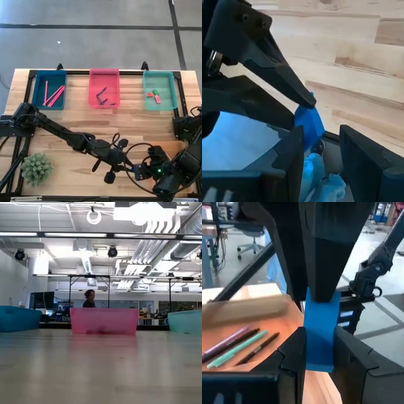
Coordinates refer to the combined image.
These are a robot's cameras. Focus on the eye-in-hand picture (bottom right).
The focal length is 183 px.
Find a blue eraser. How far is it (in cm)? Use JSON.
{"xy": [321, 322], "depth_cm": 9.8}
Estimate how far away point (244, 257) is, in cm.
291.4
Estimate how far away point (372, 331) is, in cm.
183.5
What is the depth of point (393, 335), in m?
1.815
